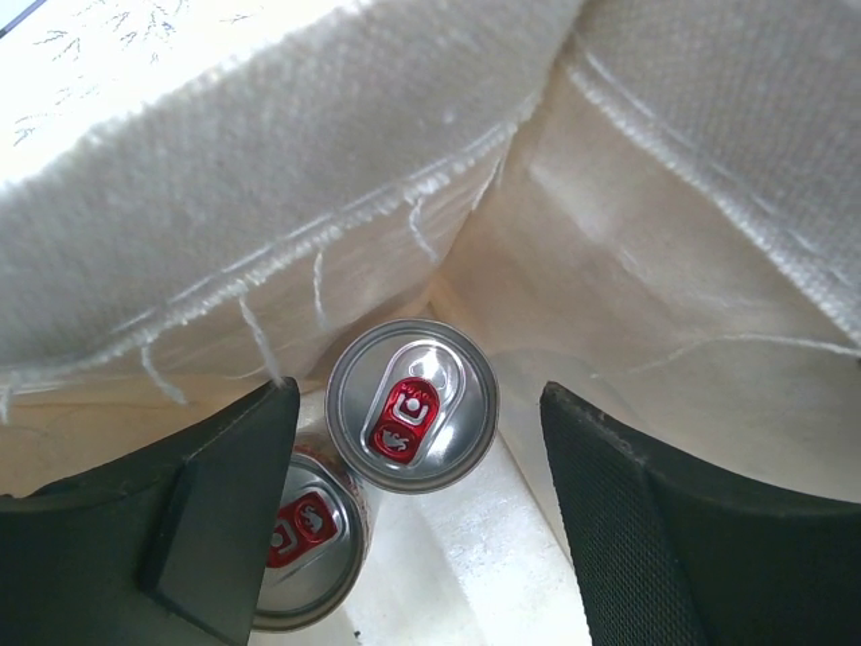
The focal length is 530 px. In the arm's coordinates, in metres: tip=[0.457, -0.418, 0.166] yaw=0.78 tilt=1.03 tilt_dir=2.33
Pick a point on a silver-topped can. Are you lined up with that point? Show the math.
Silver-topped can: at (410, 396)
Going straight down, the gripper lands at: (414, 392)
Error right in the image ≈ -0.001 m
Error up in the image ≈ -0.001 m
Image right, in the arm's axes = (cos(yaw), sin(yaw)) = (cos(0.78), sin(0.78)) = (0.711, 0.703)
Image up, in the arm's axes = (-sin(yaw), cos(yaw)) = (-0.703, 0.711)
Move = error right × image right + error up × image up = -0.001 × (0.711, 0.703) + (-0.001) × (-0.703, 0.711) = (0.000, -0.001) m
Goal = tip + move = (0.457, -0.418) + (0.000, -0.001) = (0.457, -0.419) m
Distance to move = √(0.000² + (-0.001)²) = 0.001 m
Lined up (within 0.02 m)? 0.001 < 0.02, so yes
